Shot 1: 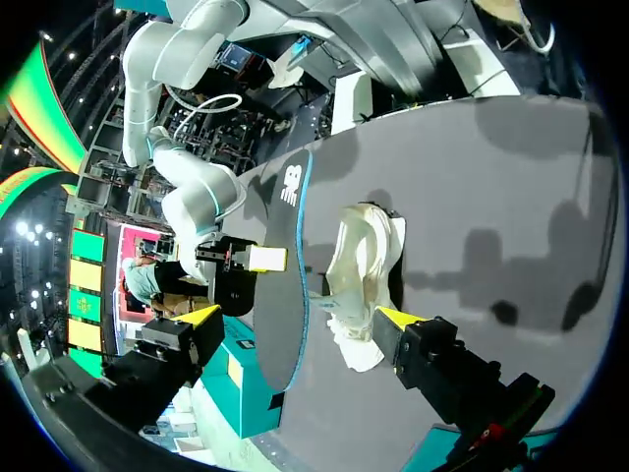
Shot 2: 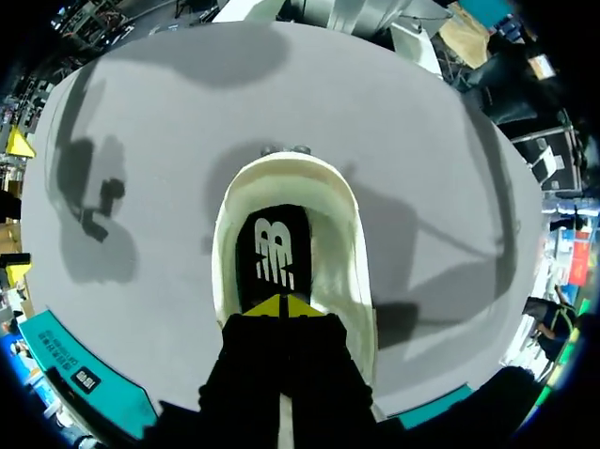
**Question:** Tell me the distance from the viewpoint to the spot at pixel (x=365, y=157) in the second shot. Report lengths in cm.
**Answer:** 18.9 cm.

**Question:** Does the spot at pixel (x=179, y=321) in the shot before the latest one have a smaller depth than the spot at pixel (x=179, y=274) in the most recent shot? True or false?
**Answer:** True.

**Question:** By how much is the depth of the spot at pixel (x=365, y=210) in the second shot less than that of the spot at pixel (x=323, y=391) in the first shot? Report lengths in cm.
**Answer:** 19.1 cm.

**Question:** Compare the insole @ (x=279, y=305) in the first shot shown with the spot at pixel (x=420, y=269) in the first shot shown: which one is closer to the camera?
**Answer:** The insole @ (x=279, y=305) in the first shot shown.

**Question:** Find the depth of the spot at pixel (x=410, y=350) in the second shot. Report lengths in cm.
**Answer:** 21.0 cm.

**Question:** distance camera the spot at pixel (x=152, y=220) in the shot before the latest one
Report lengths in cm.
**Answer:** 190.2 cm.

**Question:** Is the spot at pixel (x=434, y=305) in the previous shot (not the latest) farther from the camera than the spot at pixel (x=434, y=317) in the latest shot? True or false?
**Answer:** True.

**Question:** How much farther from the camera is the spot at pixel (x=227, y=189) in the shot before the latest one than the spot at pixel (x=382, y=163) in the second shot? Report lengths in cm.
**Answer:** 22.6 cm.

